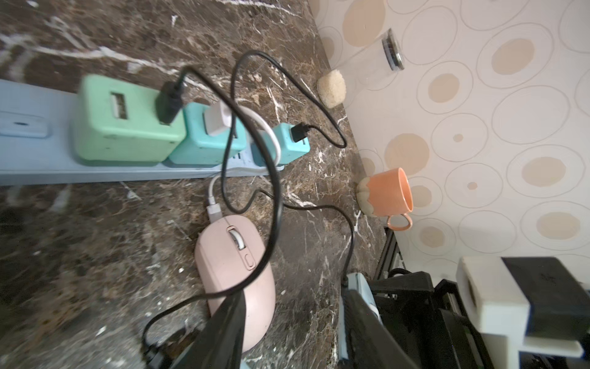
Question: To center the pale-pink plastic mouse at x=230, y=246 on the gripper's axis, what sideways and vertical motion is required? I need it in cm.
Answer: It's 5.0 cm left and 3.1 cm down in the gripper's frame.

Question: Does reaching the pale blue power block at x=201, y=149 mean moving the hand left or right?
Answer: Left, no doubt.

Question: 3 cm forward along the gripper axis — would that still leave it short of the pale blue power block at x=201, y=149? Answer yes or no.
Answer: yes

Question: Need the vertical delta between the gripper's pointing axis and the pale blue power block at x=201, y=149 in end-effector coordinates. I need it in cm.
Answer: Jog 5.0 cm up.

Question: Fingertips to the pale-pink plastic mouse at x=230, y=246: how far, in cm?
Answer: It measures 8.9 cm.

